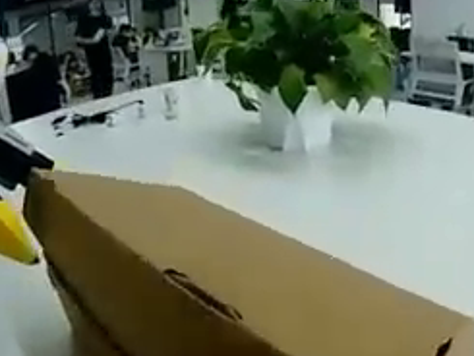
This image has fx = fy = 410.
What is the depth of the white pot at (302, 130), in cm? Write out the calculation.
True size ≈ 13.9 cm
Opposite edges: (262, 122), (334, 118)
Size in the image = √((334 - 262)² + (122 - 118)²) = 72 px
Distance = focal length · true size / size in the image = 410 · 13.9 / 72 = 79.2 cm
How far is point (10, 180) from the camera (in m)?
0.288
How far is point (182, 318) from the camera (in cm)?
13.1
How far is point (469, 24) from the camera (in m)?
4.476
